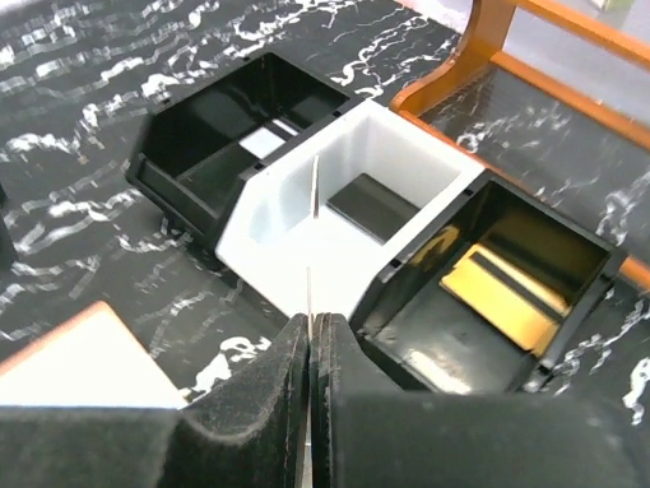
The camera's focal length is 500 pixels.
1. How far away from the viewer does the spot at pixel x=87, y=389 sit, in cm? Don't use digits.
thirty-five centimetres
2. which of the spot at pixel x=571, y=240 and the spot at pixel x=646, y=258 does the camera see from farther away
the spot at pixel x=646, y=258
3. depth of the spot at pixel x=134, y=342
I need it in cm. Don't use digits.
thirty-seven centimetres
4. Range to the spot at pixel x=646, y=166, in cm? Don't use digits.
fifty centimetres
